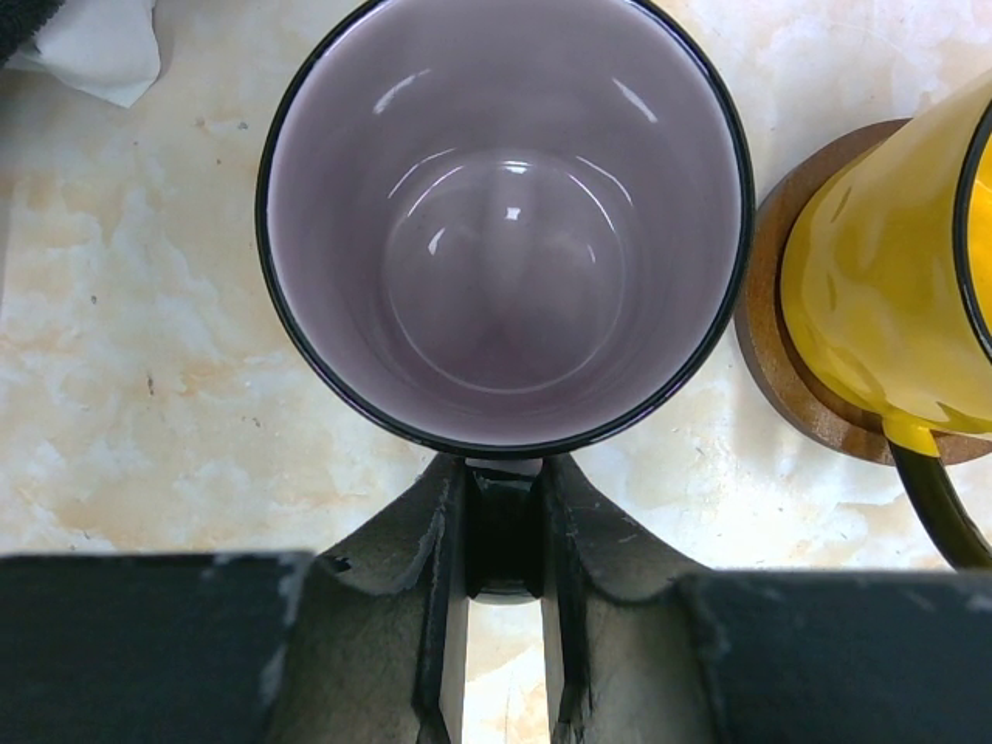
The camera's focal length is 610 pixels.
### Is the target, the yellow cup, left or right of where the fingers are?
Right.

### Measure the gap from the fingertips to the mauve ceramic mug. In cm, please.
About 7.0 centimetres.

### Tell me the along-axis distance from the gripper's tips to the yellow cup. In cm, please.
About 2.0 centimetres.

